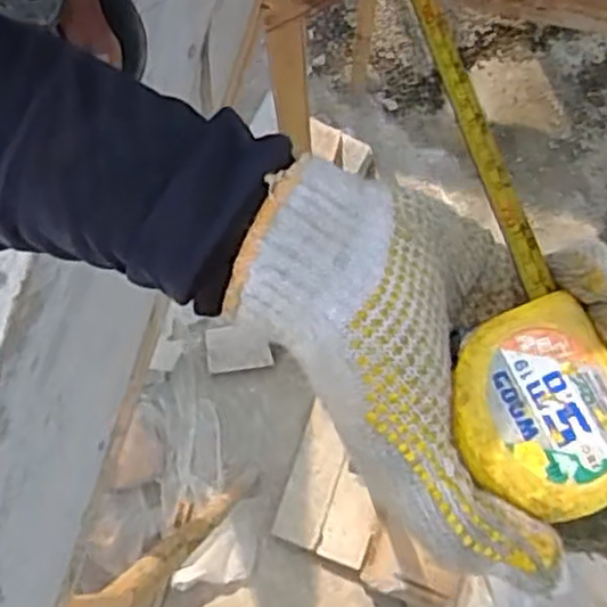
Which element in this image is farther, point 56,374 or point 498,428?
point 56,374

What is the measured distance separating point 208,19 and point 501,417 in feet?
1.756

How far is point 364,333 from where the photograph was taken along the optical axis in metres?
0.261

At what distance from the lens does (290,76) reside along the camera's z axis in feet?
4.697

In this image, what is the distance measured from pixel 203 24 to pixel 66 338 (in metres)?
0.293

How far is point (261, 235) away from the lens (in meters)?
0.274

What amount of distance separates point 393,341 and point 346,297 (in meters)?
0.020

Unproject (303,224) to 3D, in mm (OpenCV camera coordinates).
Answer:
(0, -27, 274)

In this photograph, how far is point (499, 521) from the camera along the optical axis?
26.2 centimetres

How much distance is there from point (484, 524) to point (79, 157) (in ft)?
0.567

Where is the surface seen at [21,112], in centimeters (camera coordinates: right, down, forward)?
(-9.7, -6.5, 27.1)

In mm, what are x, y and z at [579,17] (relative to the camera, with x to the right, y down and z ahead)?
(328, -339, 933)

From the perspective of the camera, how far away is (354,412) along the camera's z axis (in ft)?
0.871

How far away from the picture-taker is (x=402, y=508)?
26.7 cm

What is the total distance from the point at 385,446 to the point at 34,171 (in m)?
0.146

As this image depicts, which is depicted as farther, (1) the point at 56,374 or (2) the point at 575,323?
(1) the point at 56,374

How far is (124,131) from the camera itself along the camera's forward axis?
0.276m

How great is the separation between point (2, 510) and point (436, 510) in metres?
0.386

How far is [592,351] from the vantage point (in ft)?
0.933

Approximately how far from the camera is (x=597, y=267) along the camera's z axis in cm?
28.1
